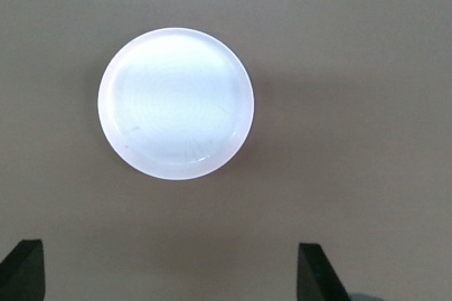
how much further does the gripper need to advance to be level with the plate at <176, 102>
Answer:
approximately 36.9 cm
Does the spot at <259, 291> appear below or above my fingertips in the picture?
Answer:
below
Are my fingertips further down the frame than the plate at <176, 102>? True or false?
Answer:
true
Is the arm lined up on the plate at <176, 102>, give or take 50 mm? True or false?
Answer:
true
